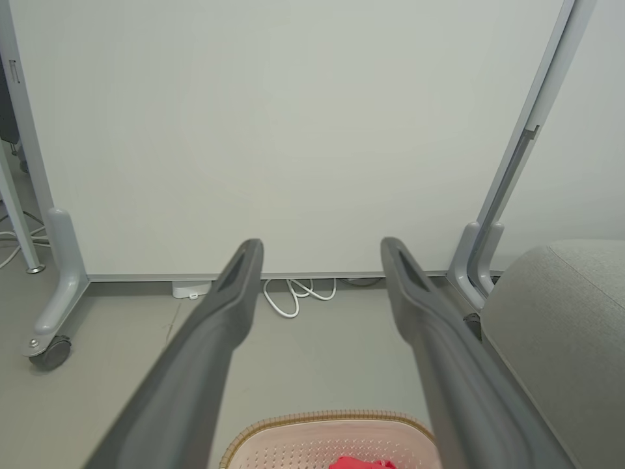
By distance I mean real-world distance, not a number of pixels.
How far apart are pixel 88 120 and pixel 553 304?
86.8 cm

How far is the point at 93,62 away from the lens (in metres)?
0.535

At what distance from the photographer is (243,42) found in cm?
54.6

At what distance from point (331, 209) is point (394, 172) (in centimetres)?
16.8

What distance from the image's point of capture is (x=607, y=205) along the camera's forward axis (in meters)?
0.853

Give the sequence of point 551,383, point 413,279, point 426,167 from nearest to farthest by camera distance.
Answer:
point 413,279 → point 551,383 → point 426,167

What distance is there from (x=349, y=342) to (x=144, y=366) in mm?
434

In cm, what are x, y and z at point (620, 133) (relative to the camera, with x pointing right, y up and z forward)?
(78.9, 25.9, 73.1)

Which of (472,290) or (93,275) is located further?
(472,290)

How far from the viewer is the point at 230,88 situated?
22.92 inches

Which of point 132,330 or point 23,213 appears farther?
point 23,213

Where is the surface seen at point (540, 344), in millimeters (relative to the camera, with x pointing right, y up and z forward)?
(387, -187, 513)

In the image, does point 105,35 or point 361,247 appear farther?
point 361,247

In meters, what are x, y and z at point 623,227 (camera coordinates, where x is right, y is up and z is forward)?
(0.971, 0.022, 0.905)

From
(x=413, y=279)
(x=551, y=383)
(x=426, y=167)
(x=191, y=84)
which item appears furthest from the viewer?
(x=426, y=167)

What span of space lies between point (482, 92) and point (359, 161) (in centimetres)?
29.9

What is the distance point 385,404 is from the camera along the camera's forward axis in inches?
24.85

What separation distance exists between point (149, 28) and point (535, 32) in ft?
2.391

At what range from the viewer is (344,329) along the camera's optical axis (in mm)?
792

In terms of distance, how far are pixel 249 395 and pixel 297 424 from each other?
8.75 inches

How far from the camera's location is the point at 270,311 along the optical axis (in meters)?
0.814

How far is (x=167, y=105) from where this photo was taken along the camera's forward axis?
0.584m

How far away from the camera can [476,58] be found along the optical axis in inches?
23.84
